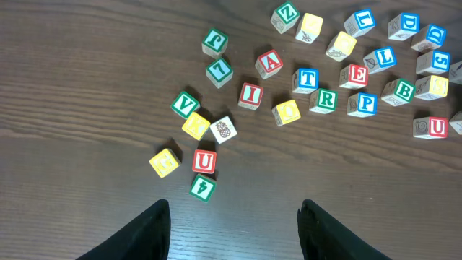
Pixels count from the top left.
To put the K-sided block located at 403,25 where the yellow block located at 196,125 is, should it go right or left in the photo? Left
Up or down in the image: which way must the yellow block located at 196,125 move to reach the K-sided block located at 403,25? Up
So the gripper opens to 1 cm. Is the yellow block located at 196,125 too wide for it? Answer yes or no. Yes
